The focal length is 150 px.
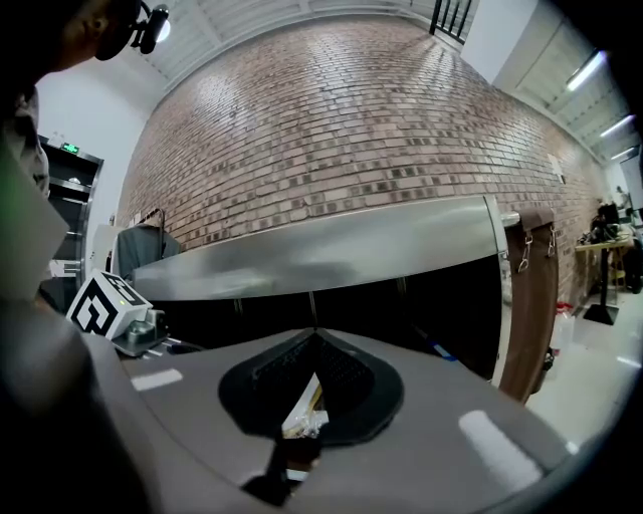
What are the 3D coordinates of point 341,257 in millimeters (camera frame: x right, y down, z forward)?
(24, 3, 162)

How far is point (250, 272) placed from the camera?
18.0 centimetres

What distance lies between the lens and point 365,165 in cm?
67.5

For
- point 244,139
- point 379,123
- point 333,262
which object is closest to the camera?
point 333,262

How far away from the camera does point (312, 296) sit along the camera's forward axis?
1.946 ft

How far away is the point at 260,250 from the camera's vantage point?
0.590ft

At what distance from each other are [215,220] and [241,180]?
0.949 feet

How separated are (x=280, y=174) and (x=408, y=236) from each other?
0.787 m

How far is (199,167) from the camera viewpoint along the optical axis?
0.879 m

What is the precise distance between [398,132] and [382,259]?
3.039 feet

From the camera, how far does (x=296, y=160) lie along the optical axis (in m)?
0.737

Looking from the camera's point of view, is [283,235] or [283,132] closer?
[283,235]

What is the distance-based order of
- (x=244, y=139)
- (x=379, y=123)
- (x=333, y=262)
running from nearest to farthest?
(x=333, y=262), (x=379, y=123), (x=244, y=139)

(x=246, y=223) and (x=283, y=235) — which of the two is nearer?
(x=283, y=235)

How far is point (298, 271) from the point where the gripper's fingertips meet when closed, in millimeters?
73

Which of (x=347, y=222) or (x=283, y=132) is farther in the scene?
(x=283, y=132)

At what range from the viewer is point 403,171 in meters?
0.641

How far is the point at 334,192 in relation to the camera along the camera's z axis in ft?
2.280

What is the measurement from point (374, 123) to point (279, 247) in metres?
0.957

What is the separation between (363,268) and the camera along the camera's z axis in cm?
15.7

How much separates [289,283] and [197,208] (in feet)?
3.611

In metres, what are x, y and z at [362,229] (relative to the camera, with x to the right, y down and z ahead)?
(0.047, -0.028, 0.161)

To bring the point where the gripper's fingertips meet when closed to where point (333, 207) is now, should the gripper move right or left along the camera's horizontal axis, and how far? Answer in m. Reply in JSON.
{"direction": "right", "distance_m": 0.073}

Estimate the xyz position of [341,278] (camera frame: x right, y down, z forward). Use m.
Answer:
(0.024, 0.025, 0.161)

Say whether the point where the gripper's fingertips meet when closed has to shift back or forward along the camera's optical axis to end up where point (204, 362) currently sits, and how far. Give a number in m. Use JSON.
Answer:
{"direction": "back", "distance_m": 0.058}

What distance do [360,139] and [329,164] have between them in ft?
0.766

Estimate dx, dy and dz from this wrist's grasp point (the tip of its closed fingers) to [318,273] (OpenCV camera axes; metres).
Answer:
(0.007, -0.033, 0.059)
